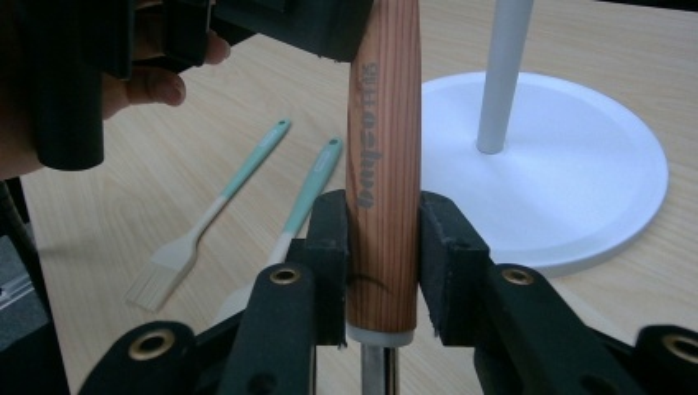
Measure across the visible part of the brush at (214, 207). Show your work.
Actual size ≈ 20.0 cm
Endpoints: (139, 303), (285, 118)
Size in pixels = sqrt((285 - 139)^2 + (303 - 118)^2) = 236 px
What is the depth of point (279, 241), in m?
0.25
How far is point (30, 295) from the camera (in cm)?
115.5
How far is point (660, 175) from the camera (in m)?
0.22
